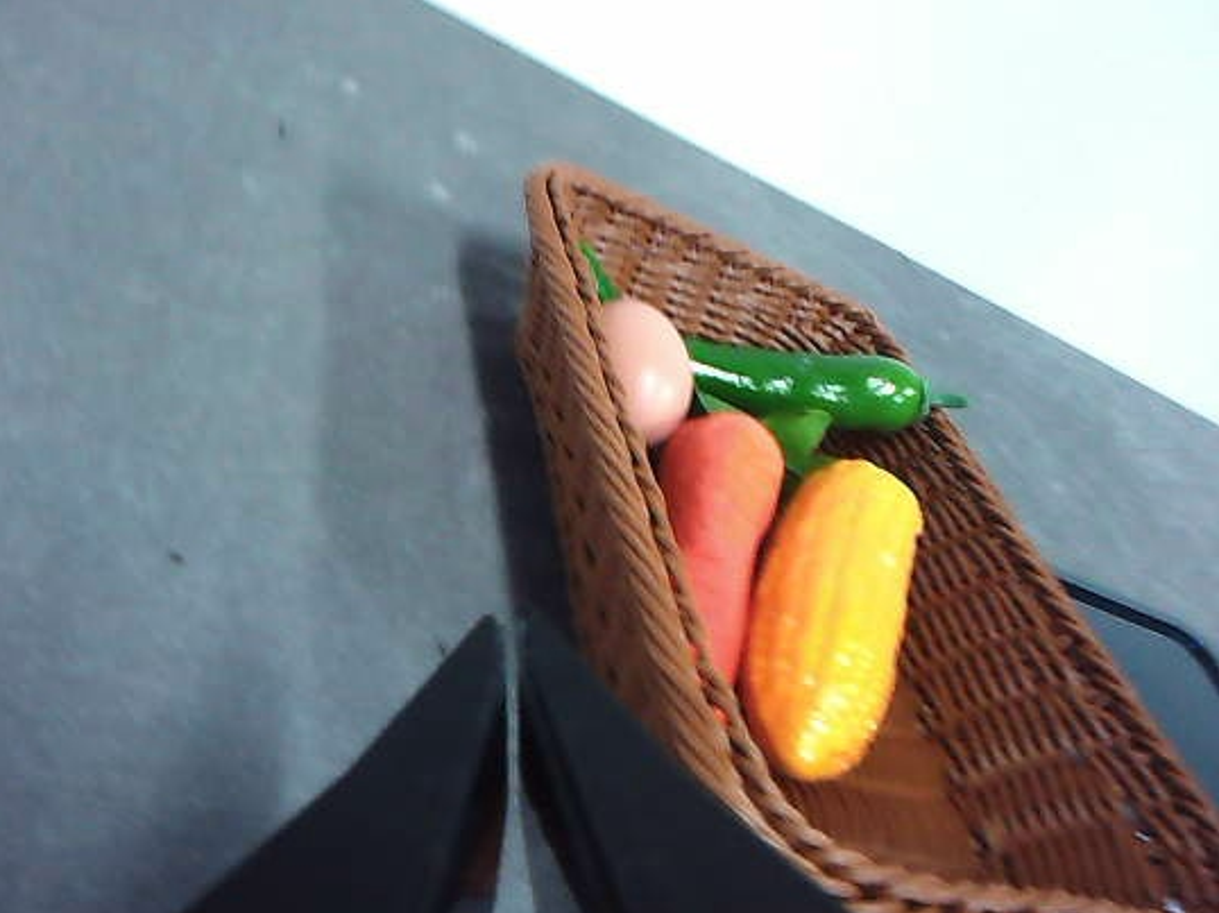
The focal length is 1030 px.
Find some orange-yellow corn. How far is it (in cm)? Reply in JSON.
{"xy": [832, 617], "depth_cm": 29.2}
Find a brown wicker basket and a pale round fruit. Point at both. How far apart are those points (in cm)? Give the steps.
Brown wicker basket: at (1041, 712), depth ≈ 33.6 cm
Pale round fruit: at (646, 370), depth ≈ 35.8 cm
Gap across the image ≈ 16.8 cm
Depth gap = 35.8 - 33.6 = 2.2 cm
Straight-line distance = √(gap across the image² + depth gap²) = √(16.8² + 2.2²) = 16.9 cm
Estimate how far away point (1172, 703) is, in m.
0.49
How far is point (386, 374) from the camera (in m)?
0.36
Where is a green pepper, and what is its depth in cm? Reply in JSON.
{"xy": [812, 388], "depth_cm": 41.8}
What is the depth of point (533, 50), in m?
0.72
